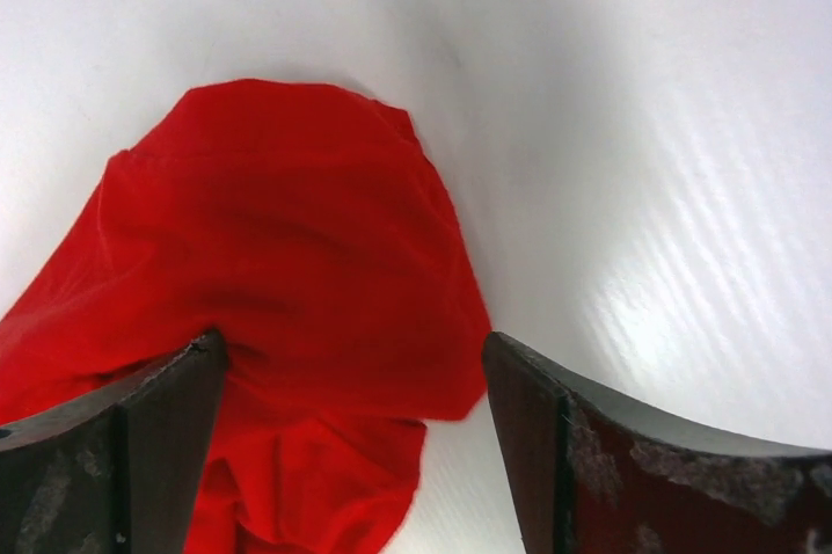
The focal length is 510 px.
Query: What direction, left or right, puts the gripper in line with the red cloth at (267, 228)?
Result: left
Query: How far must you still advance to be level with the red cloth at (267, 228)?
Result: roughly 28 millimeters
